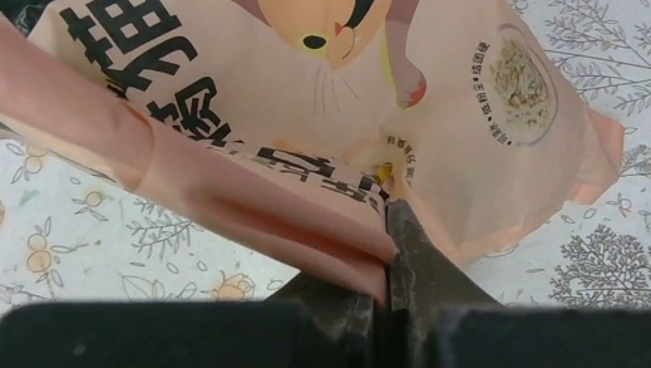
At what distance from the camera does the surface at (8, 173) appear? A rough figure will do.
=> about 31 cm
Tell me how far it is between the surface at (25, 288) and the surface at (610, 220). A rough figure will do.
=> about 31 cm
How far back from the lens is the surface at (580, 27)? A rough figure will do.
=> about 28 cm
